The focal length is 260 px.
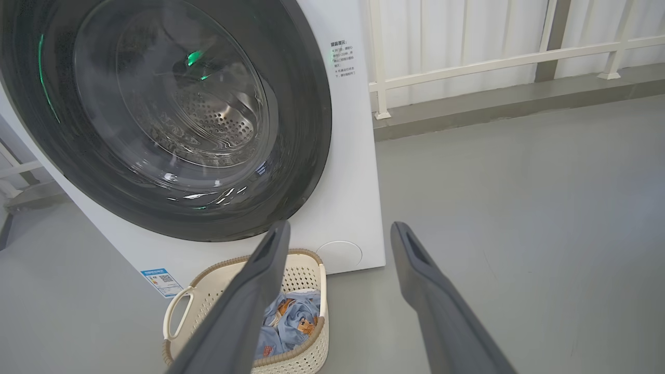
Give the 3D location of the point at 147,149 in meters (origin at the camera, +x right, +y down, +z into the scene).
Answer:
(-0.332, -0.067, 0.451)

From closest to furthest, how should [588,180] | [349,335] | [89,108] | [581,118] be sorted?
[89,108] → [349,335] → [588,180] → [581,118]

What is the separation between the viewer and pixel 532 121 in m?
1.061

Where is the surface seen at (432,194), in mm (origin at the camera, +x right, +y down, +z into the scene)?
(315, 26, 807)

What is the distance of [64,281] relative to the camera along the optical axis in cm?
80.2

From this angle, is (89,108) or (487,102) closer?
(89,108)

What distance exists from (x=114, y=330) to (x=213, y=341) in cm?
82.5

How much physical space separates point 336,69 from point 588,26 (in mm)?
1389

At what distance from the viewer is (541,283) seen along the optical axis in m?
0.501

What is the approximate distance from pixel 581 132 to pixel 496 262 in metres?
0.761

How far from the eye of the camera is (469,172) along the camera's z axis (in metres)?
0.867

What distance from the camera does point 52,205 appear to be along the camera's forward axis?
1288 millimetres

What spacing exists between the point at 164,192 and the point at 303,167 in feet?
0.849

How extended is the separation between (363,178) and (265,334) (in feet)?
1.128

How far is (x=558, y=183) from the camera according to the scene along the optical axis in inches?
28.85

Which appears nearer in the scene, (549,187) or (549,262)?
(549,262)

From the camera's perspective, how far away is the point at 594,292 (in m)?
0.464

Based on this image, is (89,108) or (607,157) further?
(607,157)

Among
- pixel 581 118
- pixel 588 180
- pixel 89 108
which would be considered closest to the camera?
pixel 89 108

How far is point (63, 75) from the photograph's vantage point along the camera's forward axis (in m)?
0.342

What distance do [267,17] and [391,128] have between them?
3.078 ft

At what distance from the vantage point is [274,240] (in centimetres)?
8.8

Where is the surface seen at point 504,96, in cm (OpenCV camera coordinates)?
(81.7, -42.8, 119.5)
